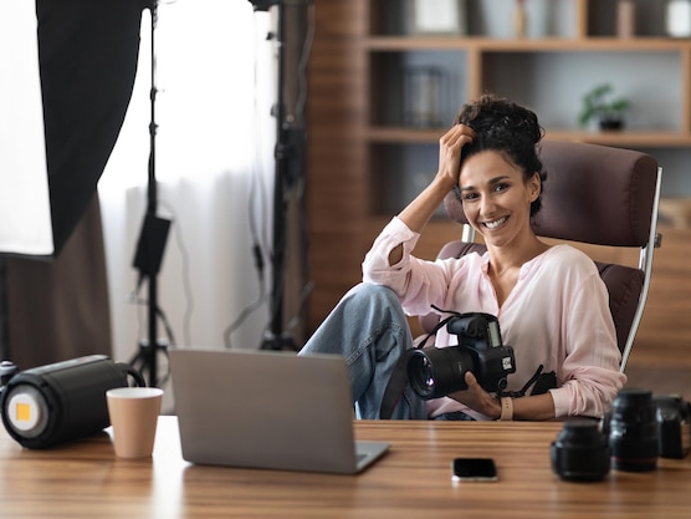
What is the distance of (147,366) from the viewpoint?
4.04 metres

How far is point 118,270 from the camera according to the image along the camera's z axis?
4131 mm

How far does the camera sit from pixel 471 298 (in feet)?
8.56

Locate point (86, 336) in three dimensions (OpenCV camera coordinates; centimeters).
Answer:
(-75, 22, 376)

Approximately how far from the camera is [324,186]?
5685 millimetres

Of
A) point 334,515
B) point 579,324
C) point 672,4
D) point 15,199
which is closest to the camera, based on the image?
point 334,515

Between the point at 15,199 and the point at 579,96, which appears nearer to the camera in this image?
the point at 15,199

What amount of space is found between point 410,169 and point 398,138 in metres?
0.37

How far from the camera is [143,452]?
174cm

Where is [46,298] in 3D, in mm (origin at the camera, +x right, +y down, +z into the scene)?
(-821, 106, 3560)

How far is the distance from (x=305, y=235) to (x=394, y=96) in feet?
2.65

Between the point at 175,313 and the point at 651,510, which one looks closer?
the point at 651,510

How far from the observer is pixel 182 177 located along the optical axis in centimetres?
446

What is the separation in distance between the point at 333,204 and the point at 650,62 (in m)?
1.52

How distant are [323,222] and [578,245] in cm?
124

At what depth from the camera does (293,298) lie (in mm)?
5578

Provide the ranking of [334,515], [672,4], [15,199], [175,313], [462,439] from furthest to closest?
[672,4] → [175,313] → [15,199] → [462,439] → [334,515]

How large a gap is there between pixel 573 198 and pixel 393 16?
3349 millimetres

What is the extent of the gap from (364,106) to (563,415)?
11.3 ft

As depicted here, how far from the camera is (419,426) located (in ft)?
6.14

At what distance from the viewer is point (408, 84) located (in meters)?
5.78

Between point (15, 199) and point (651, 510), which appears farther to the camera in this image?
point (15, 199)

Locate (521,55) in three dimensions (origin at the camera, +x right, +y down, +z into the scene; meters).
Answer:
(0.79, -0.92, 5.79)
